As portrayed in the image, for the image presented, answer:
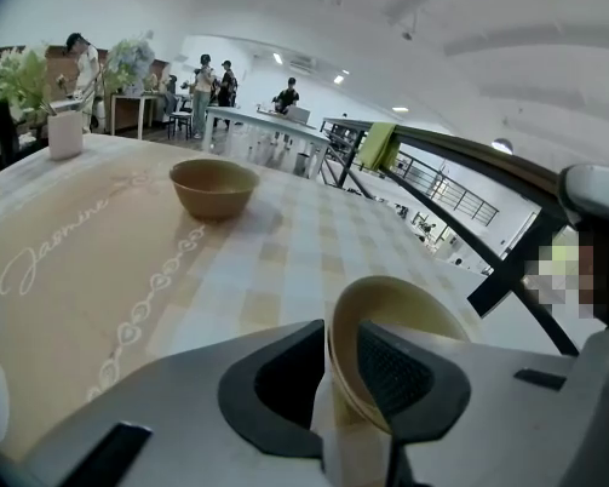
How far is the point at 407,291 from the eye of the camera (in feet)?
0.43

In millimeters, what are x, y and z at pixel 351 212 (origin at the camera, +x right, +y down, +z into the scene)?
(97, -64, 364)

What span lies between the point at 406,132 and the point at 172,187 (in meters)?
0.85

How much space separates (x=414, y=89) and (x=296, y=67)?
3.31 m

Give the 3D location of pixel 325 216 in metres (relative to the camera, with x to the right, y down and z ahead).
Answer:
(0.035, -0.048, 0.315)

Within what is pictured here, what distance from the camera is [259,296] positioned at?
0.516 feet

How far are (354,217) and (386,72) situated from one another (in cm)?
439.7

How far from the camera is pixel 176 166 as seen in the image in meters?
0.20

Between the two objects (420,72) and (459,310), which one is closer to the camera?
(459,310)

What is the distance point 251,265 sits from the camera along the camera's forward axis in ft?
0.60

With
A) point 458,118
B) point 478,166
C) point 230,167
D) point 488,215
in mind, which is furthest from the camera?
point 488,215

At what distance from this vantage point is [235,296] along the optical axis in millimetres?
151

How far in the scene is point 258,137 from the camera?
13.478 feet

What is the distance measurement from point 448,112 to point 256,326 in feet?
17.01

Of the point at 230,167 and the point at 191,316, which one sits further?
the point at 230,167

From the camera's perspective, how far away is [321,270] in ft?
0.67

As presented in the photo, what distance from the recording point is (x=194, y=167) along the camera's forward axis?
0.23 metres

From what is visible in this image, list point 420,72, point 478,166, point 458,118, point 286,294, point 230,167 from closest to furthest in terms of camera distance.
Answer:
1. point 286,294
2. point 230,167
3. point 478,166
4. point 420,72
5. point 458,118

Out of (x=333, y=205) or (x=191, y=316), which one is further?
(x=333, y=205)

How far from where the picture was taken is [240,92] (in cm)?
433.9

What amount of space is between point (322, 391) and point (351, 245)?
0.20m

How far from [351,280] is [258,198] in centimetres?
20.1

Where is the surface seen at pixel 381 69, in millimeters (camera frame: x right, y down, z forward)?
(1433, -3570, 2591)
